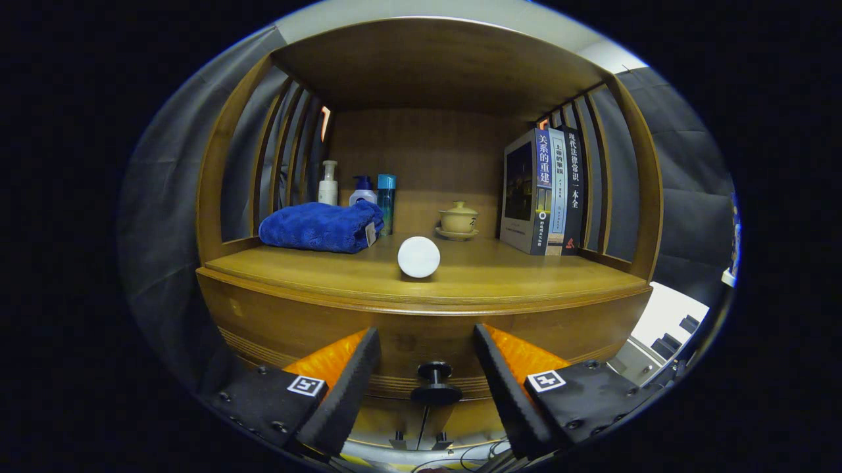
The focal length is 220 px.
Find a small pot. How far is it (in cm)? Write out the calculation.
Location: (457, 217)
Endpoints: (441, 216), (476, 216)
Span in the image = 476 - 441 = 35 px
Physical span ~ 7.8 cm
Depth = focal length * physical span / span in the image = 220 * 7.8 / 35 = 49.0 cm
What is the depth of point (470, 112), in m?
0.48
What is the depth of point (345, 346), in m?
0.11
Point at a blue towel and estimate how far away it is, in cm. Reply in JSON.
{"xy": [314, 225], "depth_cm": 29.6}
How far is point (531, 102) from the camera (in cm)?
35.5
